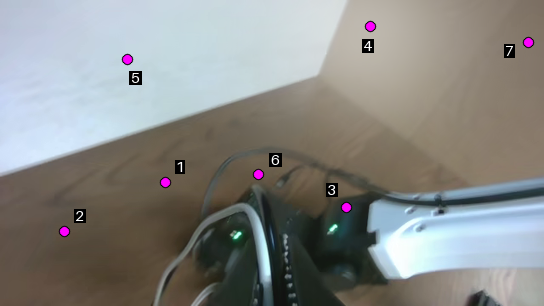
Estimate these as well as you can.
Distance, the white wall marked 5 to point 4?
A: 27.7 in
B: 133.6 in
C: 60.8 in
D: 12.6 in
A
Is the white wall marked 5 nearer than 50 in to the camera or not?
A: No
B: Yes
B
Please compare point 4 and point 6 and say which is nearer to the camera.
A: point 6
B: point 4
A
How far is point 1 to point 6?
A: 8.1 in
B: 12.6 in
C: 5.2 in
A
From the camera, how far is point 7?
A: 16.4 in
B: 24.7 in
B
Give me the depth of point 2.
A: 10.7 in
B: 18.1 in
B
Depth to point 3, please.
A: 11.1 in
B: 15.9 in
A
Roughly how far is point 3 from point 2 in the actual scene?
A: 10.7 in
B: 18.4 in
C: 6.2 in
B
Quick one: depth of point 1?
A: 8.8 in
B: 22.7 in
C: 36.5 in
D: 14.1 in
B
